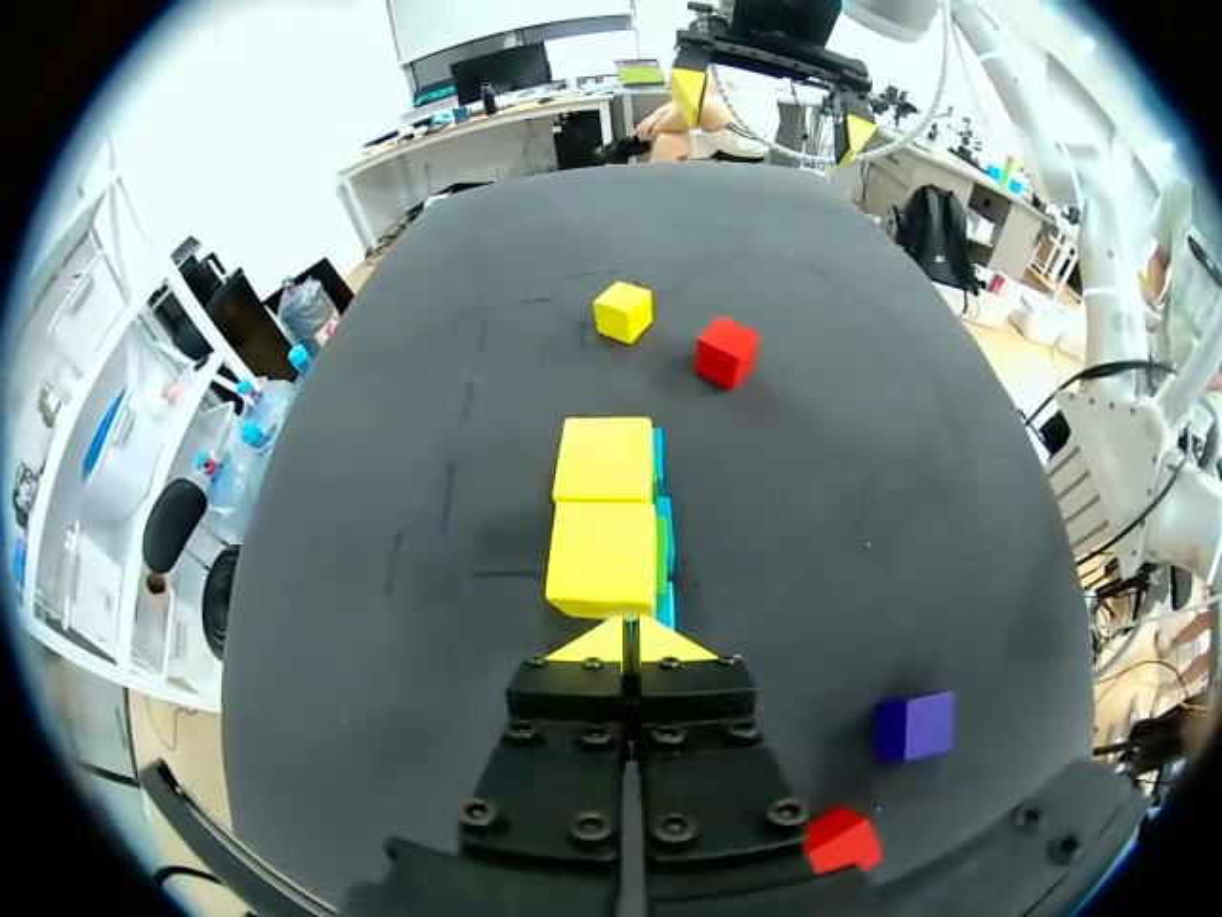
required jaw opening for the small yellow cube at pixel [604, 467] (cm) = 3
